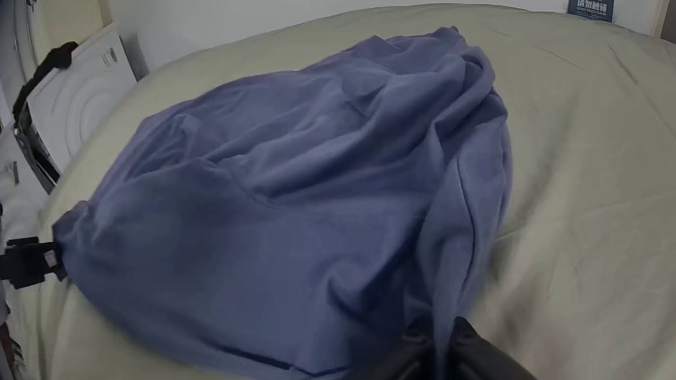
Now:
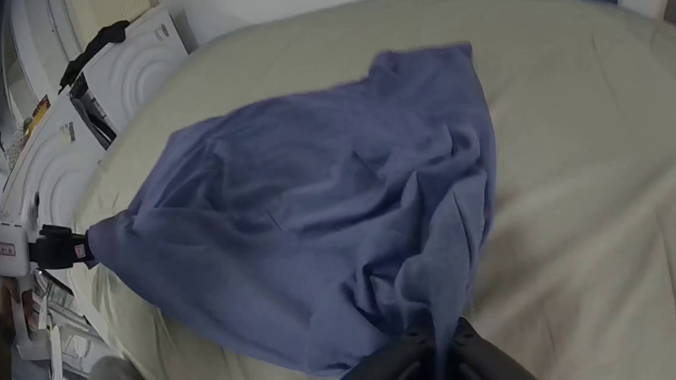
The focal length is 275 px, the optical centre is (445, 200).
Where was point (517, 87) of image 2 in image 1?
[568, 143]
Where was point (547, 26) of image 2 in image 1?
[562, 46]
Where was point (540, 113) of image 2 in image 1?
[617, 193]
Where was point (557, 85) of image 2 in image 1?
[618, 136]
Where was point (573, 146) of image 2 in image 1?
out of view
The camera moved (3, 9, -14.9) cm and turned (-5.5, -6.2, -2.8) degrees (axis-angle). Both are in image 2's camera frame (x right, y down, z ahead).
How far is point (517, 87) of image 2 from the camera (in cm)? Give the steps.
In image 1: (568, 143)
Lens distortion: too large to triangulate
Depth ≈ 34.4 cm
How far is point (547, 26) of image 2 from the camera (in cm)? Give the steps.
In image 1: (562, 46)
Lens distortion: too large to triangulate
Depth ≈ 48.9 cm
